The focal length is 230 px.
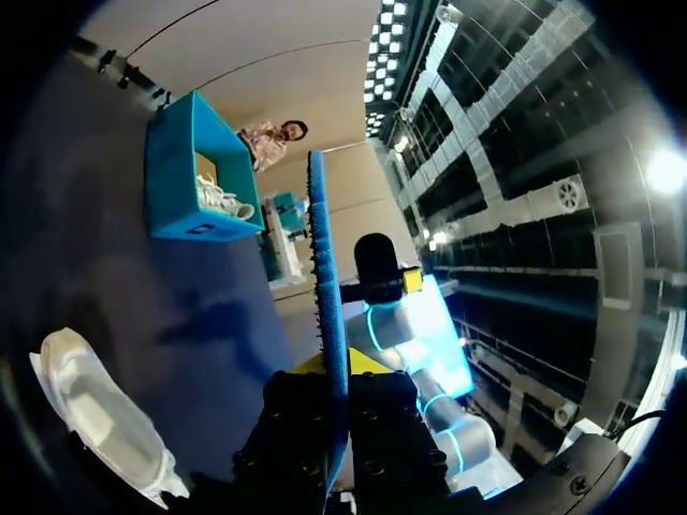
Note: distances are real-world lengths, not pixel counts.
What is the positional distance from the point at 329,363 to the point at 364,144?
3039mm

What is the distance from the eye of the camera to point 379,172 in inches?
101.57

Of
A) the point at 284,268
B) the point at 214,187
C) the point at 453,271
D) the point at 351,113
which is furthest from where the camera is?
the point at 453,271

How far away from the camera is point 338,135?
2.52 meters

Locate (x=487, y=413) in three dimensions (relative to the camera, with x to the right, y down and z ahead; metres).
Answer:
(4.454, 4.579, 4.671)

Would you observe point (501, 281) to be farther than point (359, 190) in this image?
Yes

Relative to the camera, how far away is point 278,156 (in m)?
1.85

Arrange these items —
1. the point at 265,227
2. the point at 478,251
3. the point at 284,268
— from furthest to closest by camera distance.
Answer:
the point at 478,251
the point at 265,227
the point at 284,268

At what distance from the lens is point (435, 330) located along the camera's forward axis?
158.2 cm

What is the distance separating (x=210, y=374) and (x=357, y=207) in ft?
7.65

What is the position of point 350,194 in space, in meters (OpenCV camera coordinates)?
(0.105, -0.785, 2.531)

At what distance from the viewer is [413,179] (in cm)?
645.7

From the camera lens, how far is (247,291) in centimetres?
74.1

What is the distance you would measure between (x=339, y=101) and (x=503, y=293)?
490.8cm

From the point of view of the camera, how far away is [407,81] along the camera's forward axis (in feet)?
14.43

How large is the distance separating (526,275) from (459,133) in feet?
11.03

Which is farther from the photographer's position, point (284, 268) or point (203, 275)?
point (284, 268)

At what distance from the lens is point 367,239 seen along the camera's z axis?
37.0cm

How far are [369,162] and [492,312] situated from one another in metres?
4.59

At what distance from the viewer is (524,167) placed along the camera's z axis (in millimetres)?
2847

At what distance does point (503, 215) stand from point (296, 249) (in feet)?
13.62

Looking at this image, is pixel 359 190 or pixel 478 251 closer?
pixel 359 190

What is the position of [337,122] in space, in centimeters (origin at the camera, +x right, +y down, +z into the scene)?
(-4.4, -165.0, 231.0)
